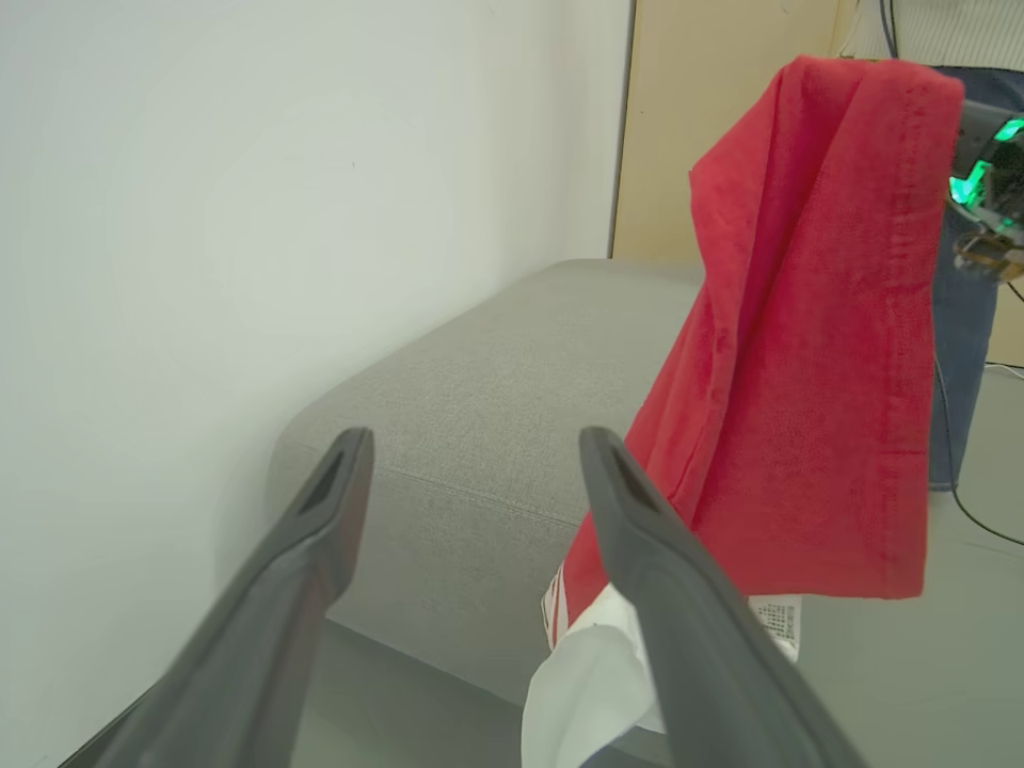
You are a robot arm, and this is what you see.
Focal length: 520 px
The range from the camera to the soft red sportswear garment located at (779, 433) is 23.0 centimetres.
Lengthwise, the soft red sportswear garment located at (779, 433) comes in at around 23.3 centimetres.
